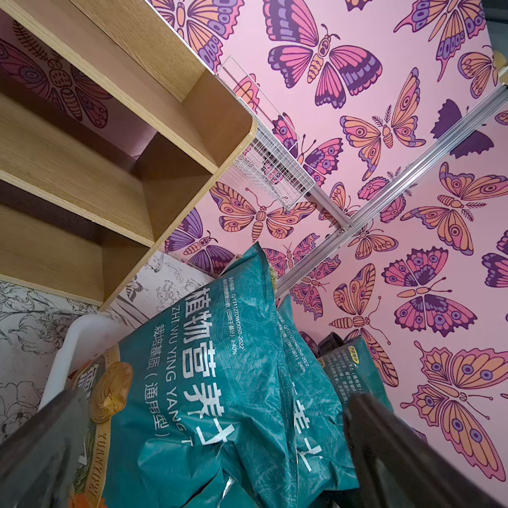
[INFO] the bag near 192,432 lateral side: Left
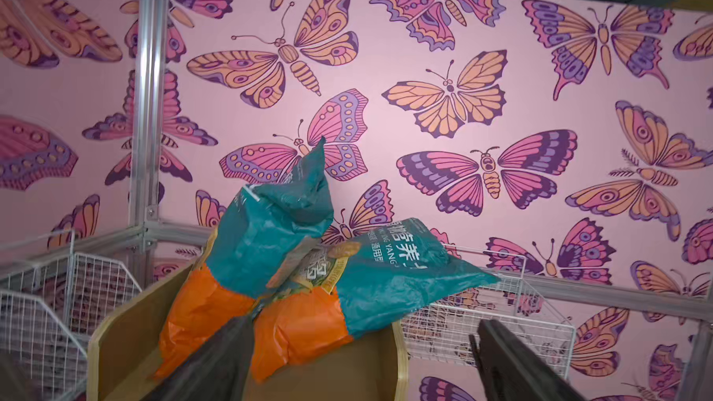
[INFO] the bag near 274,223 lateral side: Left
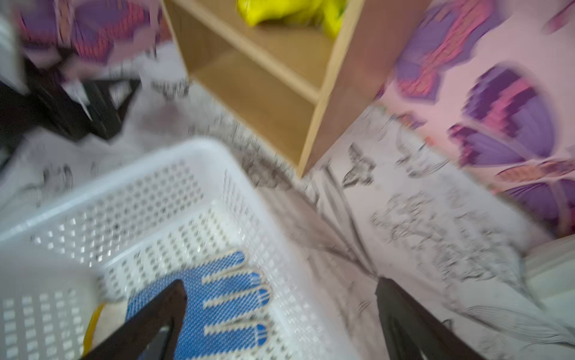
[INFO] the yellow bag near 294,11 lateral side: Right
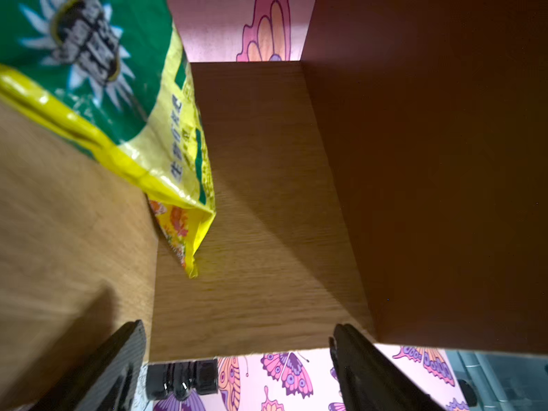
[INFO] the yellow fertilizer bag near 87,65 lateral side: Left
